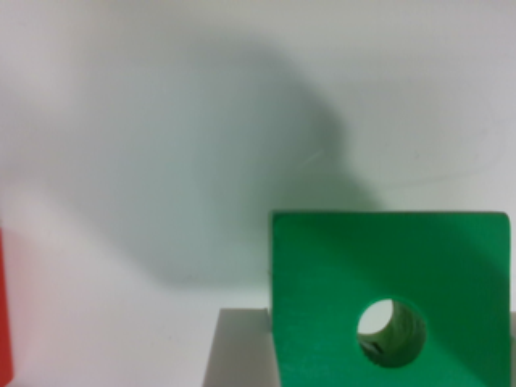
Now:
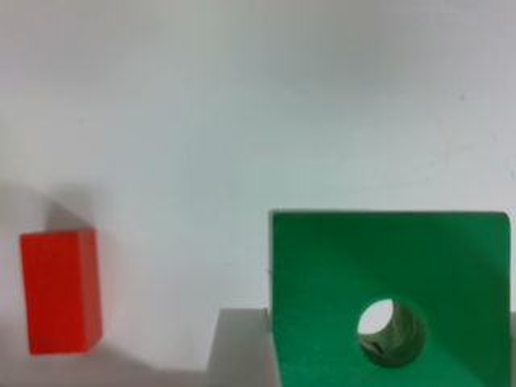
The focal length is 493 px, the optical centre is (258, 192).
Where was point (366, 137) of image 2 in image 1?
[392, 95]
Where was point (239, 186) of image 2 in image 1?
[208, 166]
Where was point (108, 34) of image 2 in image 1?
out of view
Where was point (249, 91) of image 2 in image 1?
[221, 27]
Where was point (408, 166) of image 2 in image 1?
[453, 137]
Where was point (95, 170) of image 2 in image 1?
out of view
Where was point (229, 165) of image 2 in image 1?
[193, 135]
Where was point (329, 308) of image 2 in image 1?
moved
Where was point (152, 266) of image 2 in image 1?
[82, 283]
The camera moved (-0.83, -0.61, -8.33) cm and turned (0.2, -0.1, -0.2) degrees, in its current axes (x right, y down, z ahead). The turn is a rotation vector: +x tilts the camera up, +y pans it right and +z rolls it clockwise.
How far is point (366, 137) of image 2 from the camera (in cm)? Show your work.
Same point in image 1: (392, 95)
Lens distortion: small
Corrected for the turn = (392, 95) rotated by (-0.2, 0.1, 0.2) degrees = (393, 97)
Parallax in y = 97 - 137 = -40 px
Pixels from centre = 97 - 192 = -95 px
Depth = (focal length * move down - pixels from centre * move ahead) / parallax = (493 * (-0.61) - (-95) * (-8.33)) / (-40) = (-300.73 - 791.35) / (-40) = -1092.08 / (-40) = 27.3 cm
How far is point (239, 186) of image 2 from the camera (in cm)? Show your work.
Same point in image 1: (208, 166)
Lens distortion: small
Corrected for the turn = (208, 166) rotated by (-0.2, 0.1, 0.2) degrees = (209, 168)
Parallax in x = 209 - 239 = -30 px
Pixels from centre = 209 - 258 = -49 px
Depth = (focal length * move right - pixels from centre * move ahead) / parallax = (493 * (-0.83) - (-49) * (-8.33)) / (-30) = (-409.19 - 408.17) / (-30) = -817.36 / (-30) = 27.2 cm
